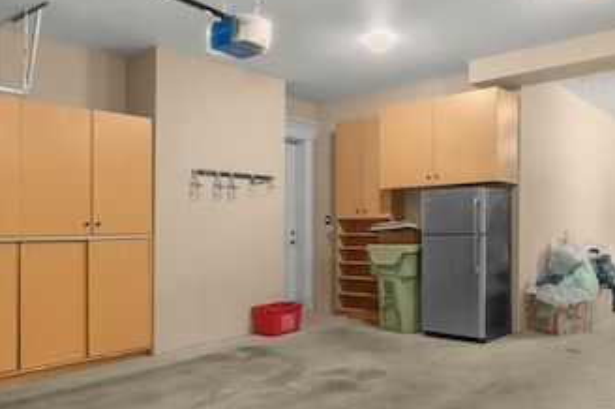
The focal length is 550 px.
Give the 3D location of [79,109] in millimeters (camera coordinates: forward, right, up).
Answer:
(4337, -1783, 723)

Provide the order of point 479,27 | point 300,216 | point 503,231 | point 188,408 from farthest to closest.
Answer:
point 300,216
point 503,231
point 479,27
point 188,408

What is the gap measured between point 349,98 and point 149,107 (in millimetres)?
2952

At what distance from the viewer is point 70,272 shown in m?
4.21

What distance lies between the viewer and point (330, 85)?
21.6ft

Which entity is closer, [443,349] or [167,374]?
[167,374]

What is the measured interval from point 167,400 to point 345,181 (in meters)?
4.05

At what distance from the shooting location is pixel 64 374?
4.14 metres

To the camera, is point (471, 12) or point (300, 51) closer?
point (471, 12)

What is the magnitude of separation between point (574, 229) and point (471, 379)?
4.05m

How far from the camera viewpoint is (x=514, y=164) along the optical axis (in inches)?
225

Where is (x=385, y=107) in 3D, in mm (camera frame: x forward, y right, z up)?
(6368, 875, 1067)

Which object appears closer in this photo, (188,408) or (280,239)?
(188,408)

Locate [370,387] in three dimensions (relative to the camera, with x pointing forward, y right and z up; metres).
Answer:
(3.75, 0.44, -1.29)

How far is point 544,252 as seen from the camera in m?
6.34

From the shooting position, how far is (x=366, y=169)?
674cm

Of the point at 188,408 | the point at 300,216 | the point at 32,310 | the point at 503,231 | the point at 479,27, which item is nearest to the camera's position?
the point at 188,408

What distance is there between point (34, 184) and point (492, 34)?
3.95 meters

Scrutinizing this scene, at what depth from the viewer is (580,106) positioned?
24.5ft

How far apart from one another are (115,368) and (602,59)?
4.83m

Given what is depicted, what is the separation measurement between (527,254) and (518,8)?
267 cm

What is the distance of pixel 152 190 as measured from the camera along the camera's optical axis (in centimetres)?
488

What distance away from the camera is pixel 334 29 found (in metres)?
4.77
